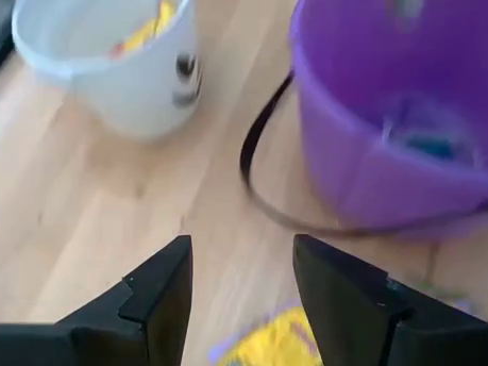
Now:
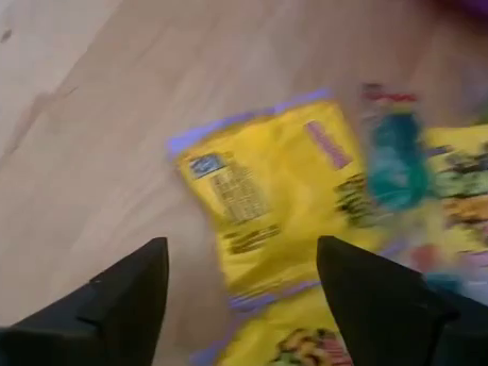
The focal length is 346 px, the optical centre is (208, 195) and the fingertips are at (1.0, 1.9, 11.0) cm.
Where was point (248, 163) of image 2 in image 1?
[257, 363]
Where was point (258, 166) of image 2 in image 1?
[264, 364]
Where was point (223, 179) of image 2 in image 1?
out of view
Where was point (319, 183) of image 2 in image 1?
out of view
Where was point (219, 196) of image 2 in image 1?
out of view
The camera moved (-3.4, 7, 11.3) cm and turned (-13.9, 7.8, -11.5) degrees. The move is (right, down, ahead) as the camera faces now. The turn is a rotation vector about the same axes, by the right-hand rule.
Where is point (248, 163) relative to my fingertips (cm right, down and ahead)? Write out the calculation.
Same point in image 1: (257, 363)
Lens distortion: small
With the camera's turn undone = (257, 363) rotated by (13.9, -7.8, 11.5) degrees = (184, 270)
Disparity in y = 270 - 163 = 107 px
Pixels from centre = 270 - 195 = 75 px
Depth = (focal length × move down - pixels from centre × move ahead) / disparity = (346 × 7 - 75 × 11.3) / 107 = (2422 - 847.5) / 107 = 1574.5 / 107 = 14.7 cm
Right of the camera = (x - centre x) × depth / focal length = (248 - 208) × 14.7 / 346 = 1.7 cm
Down from the camera = (y - centre y) × depth / focal length = (163 - 195) × 14.7 / 346 = -1.4 cm
Offset = (right, down, depth) - fingertips = (1.7, -1.4, 14.7) - (1.0, 1.9, 11.0) = (0.7, -3.3, 3.7) cm
Is that point where the fingertips would close? no
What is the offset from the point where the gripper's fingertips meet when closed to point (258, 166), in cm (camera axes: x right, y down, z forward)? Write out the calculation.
Same point in image 1: (264, 364)
Lens distortion: small
With the camera's turn undone = (264, 364) rotated by (13.9, -7.8, 11.5) degrees = (190, 271)
Disparity in y = 271 - 166 = 105 px
Pixels from centre = 271 - 195 = 76 px
Depth = (focal length × move down - pixels from centre × move ahead) / disparity = (346 × 7 - 76 × 11.3) / 105 = (2422 - 858.8) / 105 = 1563.2 / 105 = 14.9 cm
Right of the camera = (x - centre x) × depth / focal length = (258 - 208) × 14.9 / 346 = 2.2 cm
Down from the camera = (y - centre y) × depth / focal length = (166 - 195) × 14.9 / 346 = -1.2 cm
Offset = (right, down, depth) - fingertips = (2.2, -1.2, 14.9) - (1.0, 1.9, 11.0) = (1.2, -3.1, 3.9) cm
Is that point where the fingertips would close? no
